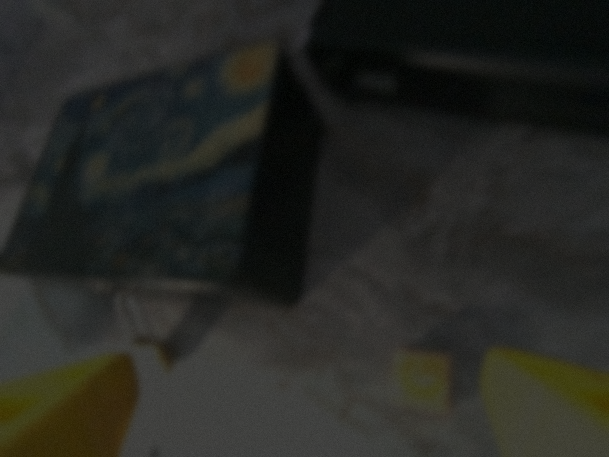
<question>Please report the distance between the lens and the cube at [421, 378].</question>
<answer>8.4 inches</answer>
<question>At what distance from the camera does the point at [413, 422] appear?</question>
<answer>8.6 inches</answer>
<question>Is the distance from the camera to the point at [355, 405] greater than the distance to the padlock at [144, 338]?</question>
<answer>No</answer>
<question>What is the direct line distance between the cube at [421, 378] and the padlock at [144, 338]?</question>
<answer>9.4 inches</answer>
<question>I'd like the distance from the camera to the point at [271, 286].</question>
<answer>9.4 inches</answer>
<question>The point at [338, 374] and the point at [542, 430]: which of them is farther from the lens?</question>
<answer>The point at [338, 374]</answer>
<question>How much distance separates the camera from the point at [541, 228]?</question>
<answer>8.9 inches</answer>
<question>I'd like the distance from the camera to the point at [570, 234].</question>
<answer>8.6 inches</answer>
